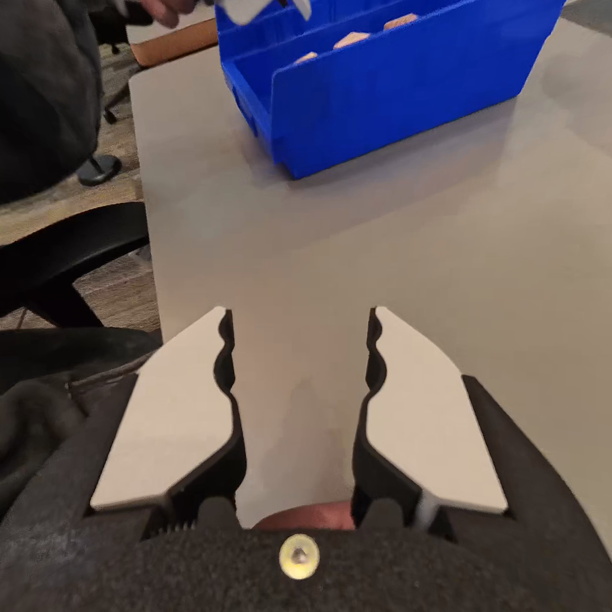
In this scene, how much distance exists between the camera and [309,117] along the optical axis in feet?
0.989

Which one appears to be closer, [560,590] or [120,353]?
[560,590]

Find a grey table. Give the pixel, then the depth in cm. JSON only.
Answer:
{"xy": [439, 261], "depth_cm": 26.4}

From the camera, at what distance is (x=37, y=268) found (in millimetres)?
351

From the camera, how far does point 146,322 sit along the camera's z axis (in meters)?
1.214

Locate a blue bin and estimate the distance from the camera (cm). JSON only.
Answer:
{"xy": [389, 116], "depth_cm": 33.0}

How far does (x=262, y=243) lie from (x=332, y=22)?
32.4cm

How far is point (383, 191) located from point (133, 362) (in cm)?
30.5

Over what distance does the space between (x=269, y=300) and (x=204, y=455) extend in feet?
0.672

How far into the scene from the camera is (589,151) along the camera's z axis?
30.9cm

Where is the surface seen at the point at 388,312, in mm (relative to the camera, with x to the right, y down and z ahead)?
(30, 3, 121)

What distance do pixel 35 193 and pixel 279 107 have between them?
0.829ft

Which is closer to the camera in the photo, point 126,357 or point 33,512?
point 33,512

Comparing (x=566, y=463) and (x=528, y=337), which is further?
(x=528, y=337)

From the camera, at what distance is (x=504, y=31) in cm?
30.6

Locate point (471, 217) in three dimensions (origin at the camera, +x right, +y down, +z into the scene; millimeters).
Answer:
(142, -74, 286)

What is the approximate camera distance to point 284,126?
0.299m

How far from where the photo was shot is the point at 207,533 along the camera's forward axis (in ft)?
0.160

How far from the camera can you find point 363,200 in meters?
0.319
